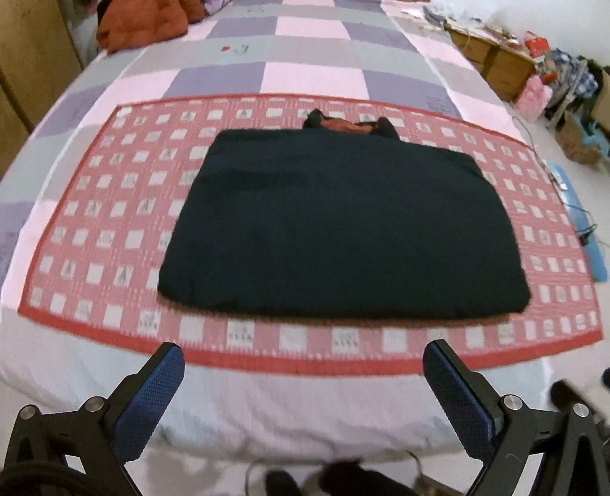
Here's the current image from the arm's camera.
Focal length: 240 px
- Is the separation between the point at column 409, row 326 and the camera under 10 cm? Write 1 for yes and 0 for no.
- 0
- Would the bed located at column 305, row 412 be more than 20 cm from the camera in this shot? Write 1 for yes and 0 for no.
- 1
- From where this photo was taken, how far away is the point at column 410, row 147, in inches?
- Roughly 17.3 in.
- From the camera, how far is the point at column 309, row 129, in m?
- Its depth is about 0.457 m.
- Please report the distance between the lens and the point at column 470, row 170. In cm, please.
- 40.8 cm or so.
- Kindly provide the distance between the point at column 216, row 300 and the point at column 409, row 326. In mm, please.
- approx 284 mm
